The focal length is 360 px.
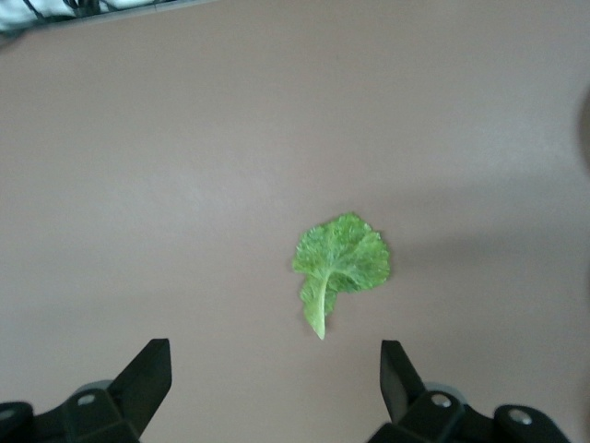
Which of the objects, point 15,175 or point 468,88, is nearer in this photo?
point 468,88

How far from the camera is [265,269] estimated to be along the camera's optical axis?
517mm

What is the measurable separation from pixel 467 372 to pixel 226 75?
1.782ft

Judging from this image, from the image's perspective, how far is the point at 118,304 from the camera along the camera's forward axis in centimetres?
53.7

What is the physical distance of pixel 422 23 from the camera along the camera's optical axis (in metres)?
0.475

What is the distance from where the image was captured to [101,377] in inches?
21.63

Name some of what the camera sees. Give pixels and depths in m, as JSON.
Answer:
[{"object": "crinkled green lettuce", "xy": [340, 263], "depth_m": 0.490}]

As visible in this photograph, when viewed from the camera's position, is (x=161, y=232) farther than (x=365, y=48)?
Yes

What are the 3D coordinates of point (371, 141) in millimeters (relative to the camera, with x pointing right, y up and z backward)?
(102, 115, -492)

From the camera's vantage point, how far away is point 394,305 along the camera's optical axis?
1.666 feet

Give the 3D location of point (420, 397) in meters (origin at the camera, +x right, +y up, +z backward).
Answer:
(0.038, -0.053, -0.109)

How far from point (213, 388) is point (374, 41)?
55.0 cm

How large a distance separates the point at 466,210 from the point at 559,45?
0.243 m

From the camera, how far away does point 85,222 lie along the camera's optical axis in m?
0.531

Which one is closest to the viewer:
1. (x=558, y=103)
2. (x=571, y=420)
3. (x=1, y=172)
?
(x=558, y=103)

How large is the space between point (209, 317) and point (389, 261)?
0.899 ft

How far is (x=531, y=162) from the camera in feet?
1.570

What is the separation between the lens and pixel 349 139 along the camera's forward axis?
0.494 metres
